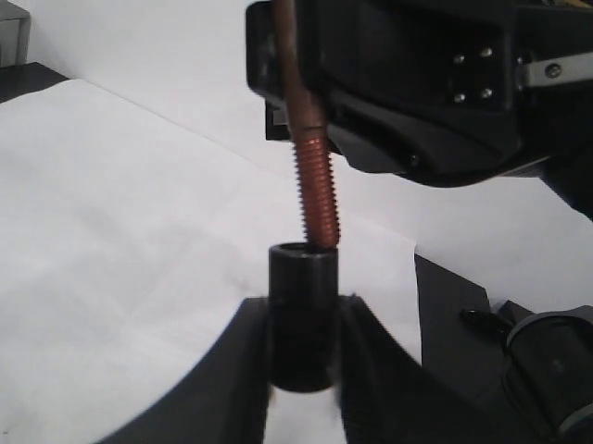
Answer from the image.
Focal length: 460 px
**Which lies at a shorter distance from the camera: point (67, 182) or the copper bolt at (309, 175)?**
The copper bolt at (309, 175) sits closer.

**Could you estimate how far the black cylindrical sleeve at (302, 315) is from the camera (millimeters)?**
The depth is 104 millimeters.

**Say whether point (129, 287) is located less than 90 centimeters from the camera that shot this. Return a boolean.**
true

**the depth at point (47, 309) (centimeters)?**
It's roughly 36.9 centimeters from the lens.

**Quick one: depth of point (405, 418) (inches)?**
Its depth is about 2.6 inches.

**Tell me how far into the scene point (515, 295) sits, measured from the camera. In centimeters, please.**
The camera is 71.0 centimeters from point (515, 295).

